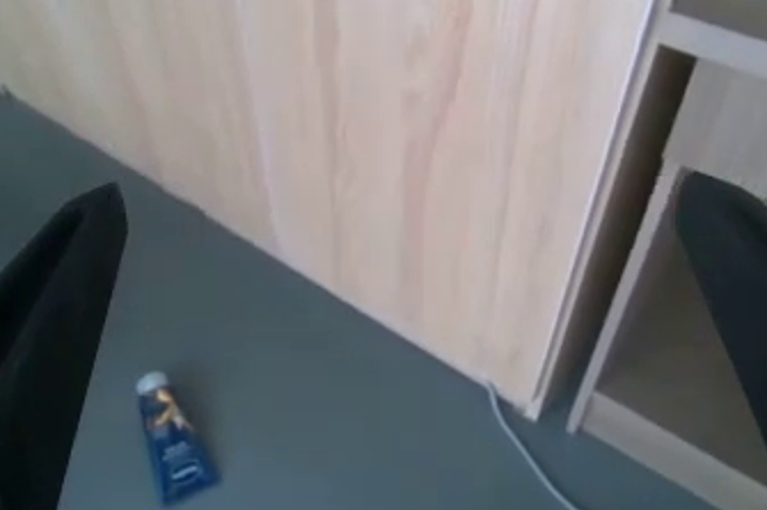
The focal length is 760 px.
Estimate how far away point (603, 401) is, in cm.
100.5
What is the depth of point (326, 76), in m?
0.83
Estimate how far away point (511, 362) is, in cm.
98.8
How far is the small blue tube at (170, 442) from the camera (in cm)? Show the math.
Physical size: about 18.0 cm
Opposite edges: (143, 377), (192, 493)
Apparent size = sqrt((192 - 143)^2 + (493 - 377)^2) = 126 px
Distance = focal length * physical size / apparent size = 760 * 18.0 / 126 = 108.6 cm
